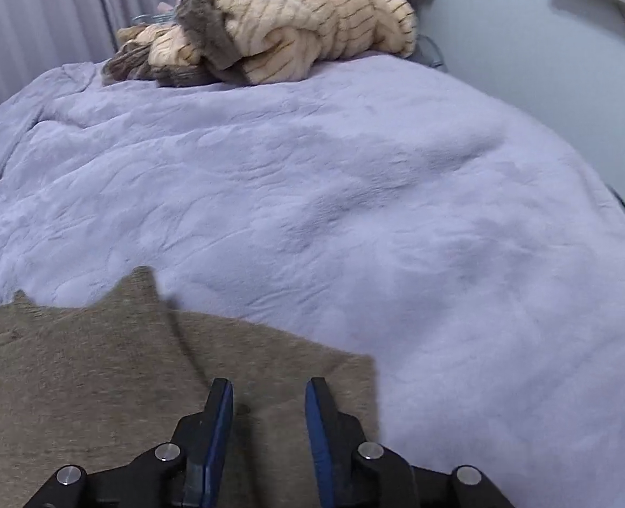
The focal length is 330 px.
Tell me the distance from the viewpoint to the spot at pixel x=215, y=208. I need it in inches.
It's 7.1in away.
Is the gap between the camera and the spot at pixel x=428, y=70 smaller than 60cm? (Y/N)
Y
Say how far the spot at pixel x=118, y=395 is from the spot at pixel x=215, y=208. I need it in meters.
Around 0.111m, point to point.
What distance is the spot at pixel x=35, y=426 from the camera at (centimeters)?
Its depth is about 9.9cm.
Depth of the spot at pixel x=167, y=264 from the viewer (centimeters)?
It's roughly 16.0cm from the lens.
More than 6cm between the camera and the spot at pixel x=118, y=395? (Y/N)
Y
